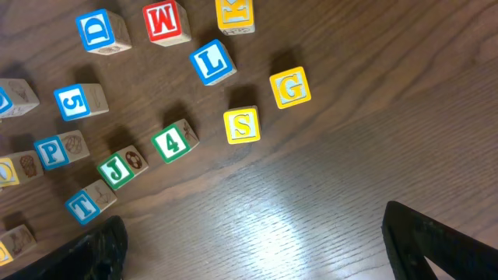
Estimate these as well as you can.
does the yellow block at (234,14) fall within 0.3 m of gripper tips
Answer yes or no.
yes
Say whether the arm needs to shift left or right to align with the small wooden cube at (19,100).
left
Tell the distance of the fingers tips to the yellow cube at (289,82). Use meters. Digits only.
0.153
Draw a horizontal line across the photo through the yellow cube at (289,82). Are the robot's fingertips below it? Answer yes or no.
yes
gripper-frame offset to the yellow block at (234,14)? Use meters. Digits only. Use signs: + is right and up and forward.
[-0.011, 0.078, 0.162]
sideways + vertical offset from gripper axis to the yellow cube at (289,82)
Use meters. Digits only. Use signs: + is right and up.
[0.036, 0.025]
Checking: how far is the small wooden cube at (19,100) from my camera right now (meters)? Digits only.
0.251
